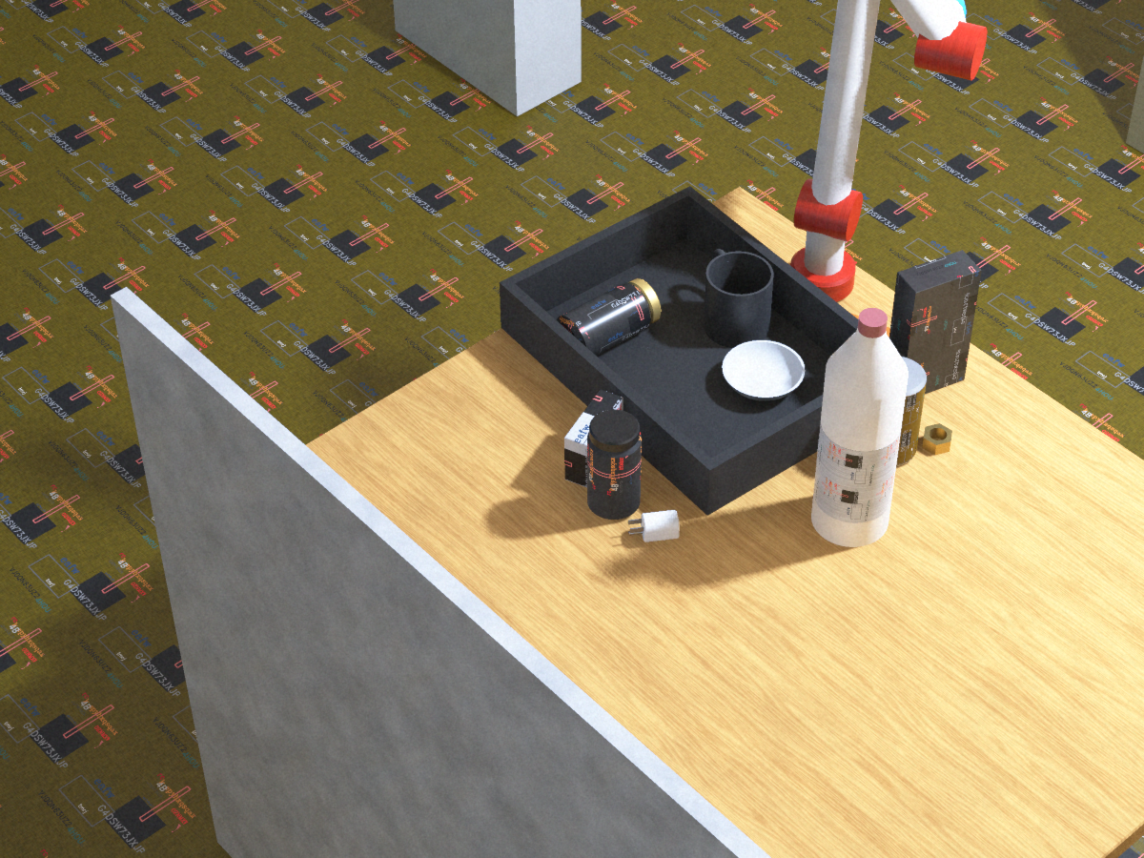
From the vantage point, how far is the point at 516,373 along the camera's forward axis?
9.327 ft

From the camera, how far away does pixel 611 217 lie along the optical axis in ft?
13.165

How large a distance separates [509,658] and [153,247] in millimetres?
2051

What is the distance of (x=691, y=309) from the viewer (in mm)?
2917

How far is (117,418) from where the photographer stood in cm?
367.6

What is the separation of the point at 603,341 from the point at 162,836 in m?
0.922

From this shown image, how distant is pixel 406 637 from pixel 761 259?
0.824m

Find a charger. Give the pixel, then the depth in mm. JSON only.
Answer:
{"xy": [657, 525], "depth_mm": 2628}

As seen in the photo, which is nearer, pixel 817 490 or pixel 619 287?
pixel 817 490

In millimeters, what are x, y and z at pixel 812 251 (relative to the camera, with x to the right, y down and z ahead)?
(297, -220, 2892)

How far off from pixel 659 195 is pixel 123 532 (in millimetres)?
1135

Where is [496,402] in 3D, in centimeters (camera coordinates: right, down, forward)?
(-9.1, -3.1, 280.7)

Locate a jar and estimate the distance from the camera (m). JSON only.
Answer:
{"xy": [614, 464], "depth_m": 2.600}

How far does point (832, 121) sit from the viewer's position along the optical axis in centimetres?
277.3

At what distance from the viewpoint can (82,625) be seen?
3.379 m

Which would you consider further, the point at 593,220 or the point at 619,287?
the point at 593,220

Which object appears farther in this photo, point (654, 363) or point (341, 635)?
point (654, 363)

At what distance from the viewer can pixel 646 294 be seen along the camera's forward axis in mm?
2853

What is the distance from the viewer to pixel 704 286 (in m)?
2.947
